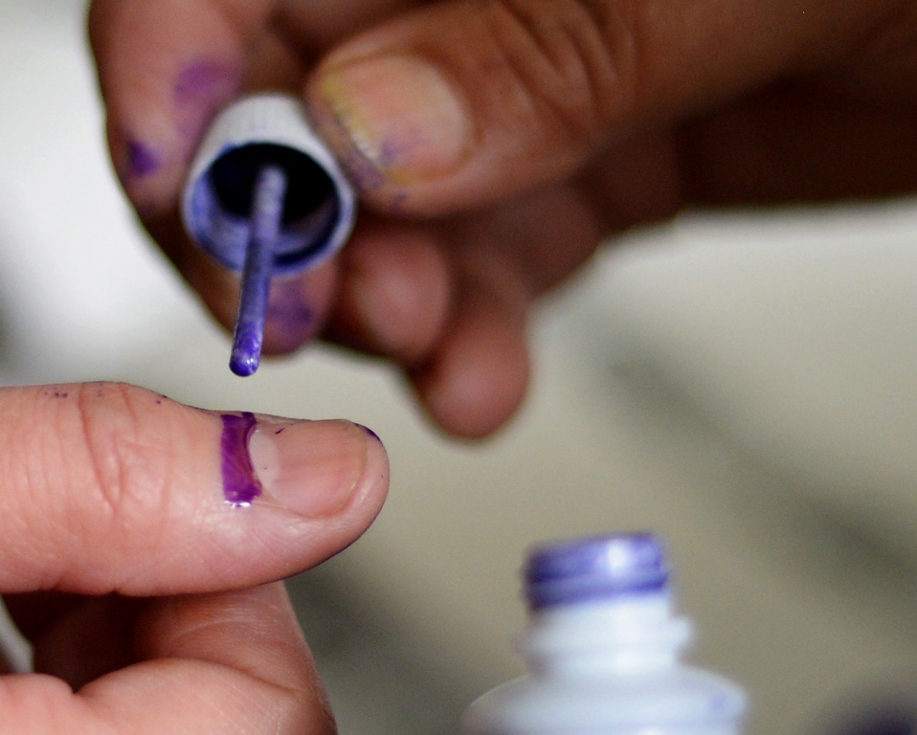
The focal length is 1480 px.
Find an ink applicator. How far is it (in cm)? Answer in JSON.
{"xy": [264, 205], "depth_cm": 15.1}
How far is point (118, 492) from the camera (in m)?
0.120
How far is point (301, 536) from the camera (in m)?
0.124
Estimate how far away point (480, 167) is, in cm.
15.9
